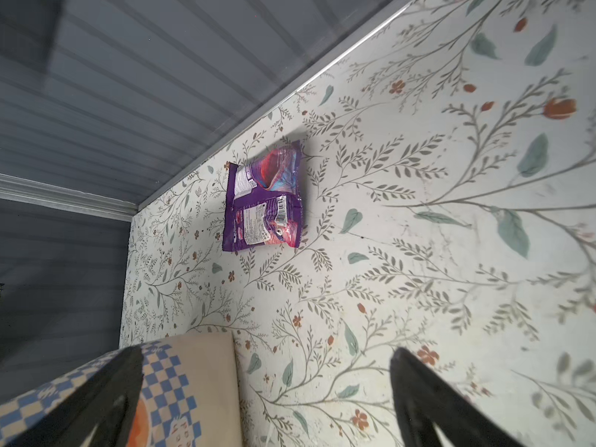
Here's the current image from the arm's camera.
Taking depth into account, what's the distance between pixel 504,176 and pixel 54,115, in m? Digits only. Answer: 0.646
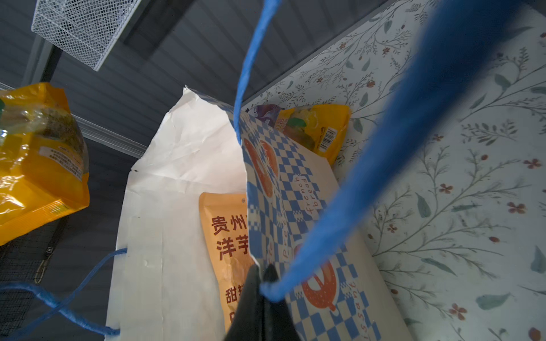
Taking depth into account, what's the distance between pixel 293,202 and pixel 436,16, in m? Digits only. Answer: 0.459
